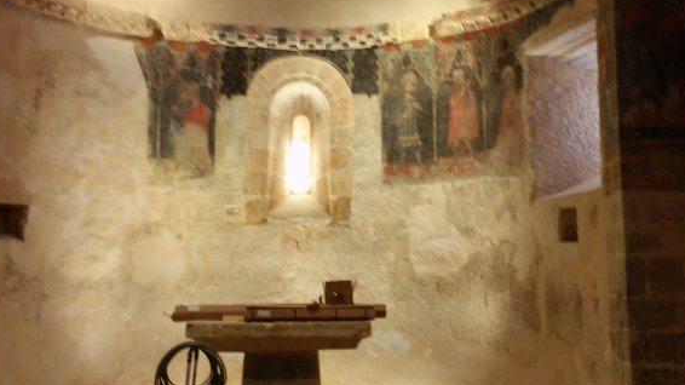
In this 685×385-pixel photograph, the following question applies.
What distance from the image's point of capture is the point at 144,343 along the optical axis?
9.20 metres

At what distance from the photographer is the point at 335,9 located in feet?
33.5

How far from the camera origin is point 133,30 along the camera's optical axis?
30.3 ft

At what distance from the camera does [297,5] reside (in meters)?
10.3

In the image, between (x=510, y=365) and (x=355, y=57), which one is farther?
(x=355, y=57)

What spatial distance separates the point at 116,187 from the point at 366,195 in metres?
2.85

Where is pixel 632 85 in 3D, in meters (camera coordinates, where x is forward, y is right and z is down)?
(6.34, 2.35, -0.86)

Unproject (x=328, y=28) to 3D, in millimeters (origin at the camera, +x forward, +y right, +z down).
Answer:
(10016, -174, -2065)

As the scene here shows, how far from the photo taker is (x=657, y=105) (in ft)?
20.6

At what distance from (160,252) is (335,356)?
238 cm

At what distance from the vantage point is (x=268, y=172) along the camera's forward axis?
32.1 ft

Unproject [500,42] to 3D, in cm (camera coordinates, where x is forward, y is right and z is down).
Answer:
(851, 171, -161)

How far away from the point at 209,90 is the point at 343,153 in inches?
70.2

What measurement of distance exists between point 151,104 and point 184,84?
47 centimetres

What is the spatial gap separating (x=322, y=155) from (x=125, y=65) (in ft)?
8.38

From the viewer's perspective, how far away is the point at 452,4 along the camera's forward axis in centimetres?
937

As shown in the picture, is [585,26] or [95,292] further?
[95,292]

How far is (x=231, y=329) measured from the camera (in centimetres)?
664

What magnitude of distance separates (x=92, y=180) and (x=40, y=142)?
0.74m

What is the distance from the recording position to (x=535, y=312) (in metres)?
8.04
